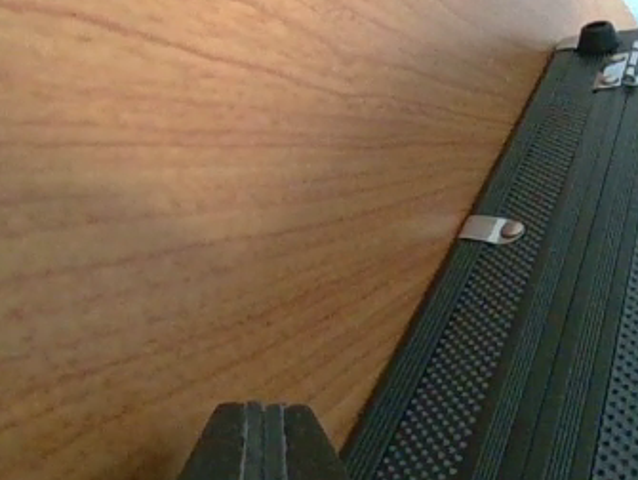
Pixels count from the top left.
Q: I need to know which is nearer the camera, the spot at pixel <459, 46> or the spot at pixel <29, 349>. Format: JSON
A: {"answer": "spot at pixel <29, 349>"}
Q: I need to know if the spot at pixel <88, 328> is closer than 0.051 metres to the camera. Format: JSON
A: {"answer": false}
Q: Depth reading at the spot at pixel <59, 128>? [metres] Roughly is fine. Format: JSON
A: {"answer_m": 0.08}
Q: How far away from the viewer does the spot at pixel <604, 393> sit? [metres] Roughly is fine. Format: JSON
A: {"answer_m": 0.14}
